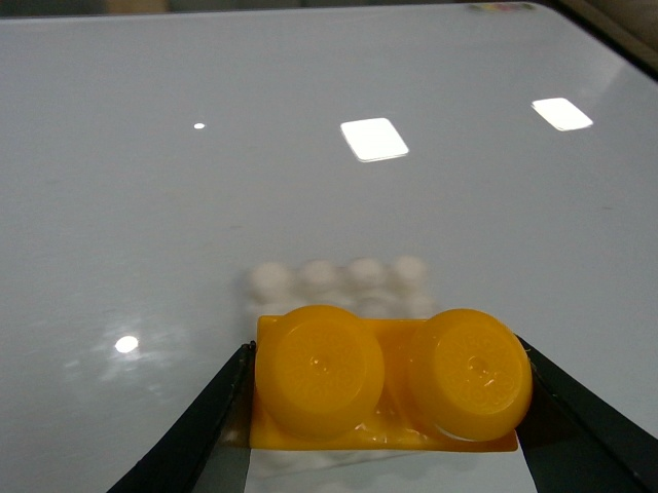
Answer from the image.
How wide do my fingers need to spread to hold the yellow block at (348, 382)? A rough figure will do. Answer: 0.03 m
How long would the yellow block at (348, 382) be if I held it up to a ruler? A rough figure will do. Answer: 0.06 m
What's the distance to the yellow block at (348, 382) from the camera position? A rough figure will do. Answer: 0.08 m
